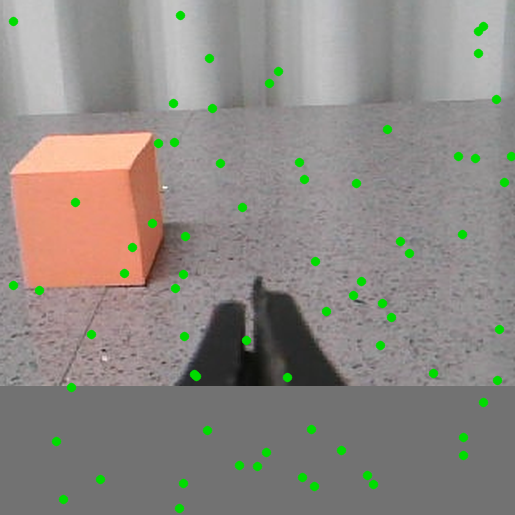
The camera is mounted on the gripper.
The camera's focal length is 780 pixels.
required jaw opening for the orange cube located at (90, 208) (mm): 81
